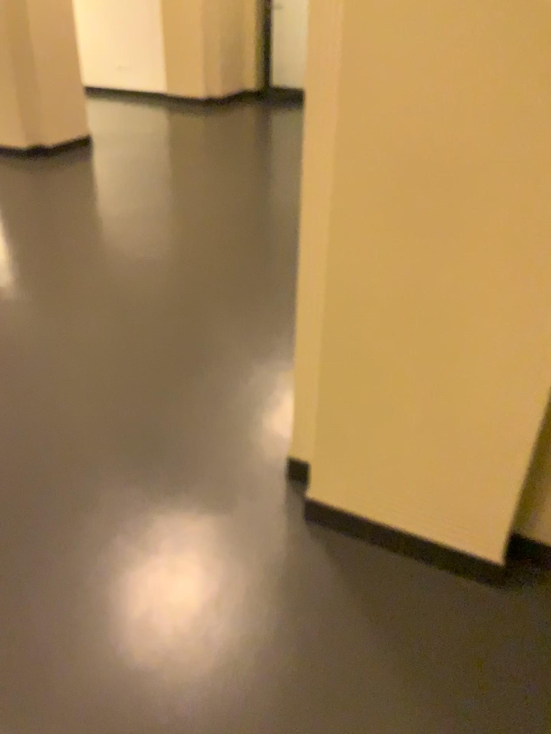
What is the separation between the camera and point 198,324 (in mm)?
2914

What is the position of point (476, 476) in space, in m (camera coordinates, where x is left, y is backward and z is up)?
(-0.48, -1.49, -0.28)

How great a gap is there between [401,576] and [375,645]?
22cm

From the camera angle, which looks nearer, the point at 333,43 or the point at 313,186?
the point at 333,43

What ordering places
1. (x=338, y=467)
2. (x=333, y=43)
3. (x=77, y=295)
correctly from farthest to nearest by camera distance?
(x=77, y=295) → (x=338, y=467) → (x=333, y=43)

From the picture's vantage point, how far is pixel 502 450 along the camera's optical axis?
1427 millimetres

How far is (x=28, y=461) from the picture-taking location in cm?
206

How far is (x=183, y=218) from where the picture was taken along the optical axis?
165 inches

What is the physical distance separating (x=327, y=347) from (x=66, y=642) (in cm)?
95

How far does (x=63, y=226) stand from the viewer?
403 cm

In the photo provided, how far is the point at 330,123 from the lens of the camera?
55.2 inches

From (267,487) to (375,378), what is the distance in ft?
2.20

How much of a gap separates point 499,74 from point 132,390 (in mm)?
1756

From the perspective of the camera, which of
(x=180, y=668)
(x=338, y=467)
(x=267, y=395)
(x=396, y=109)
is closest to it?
(x=396, y=109)

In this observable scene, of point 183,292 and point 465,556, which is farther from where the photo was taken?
point 183,292

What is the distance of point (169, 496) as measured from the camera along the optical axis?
1945 mm

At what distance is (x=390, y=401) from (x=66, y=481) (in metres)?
1.10

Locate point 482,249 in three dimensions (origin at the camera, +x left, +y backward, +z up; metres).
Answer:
(-0.41, -1.24, 0.22)

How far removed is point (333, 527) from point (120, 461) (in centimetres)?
75

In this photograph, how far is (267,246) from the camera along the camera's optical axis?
377 cm

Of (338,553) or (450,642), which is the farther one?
(338,553)

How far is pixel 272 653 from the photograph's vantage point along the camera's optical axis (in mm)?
1495

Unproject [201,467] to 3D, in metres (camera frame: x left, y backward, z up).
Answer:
(0.24, -2.06, -0.36)
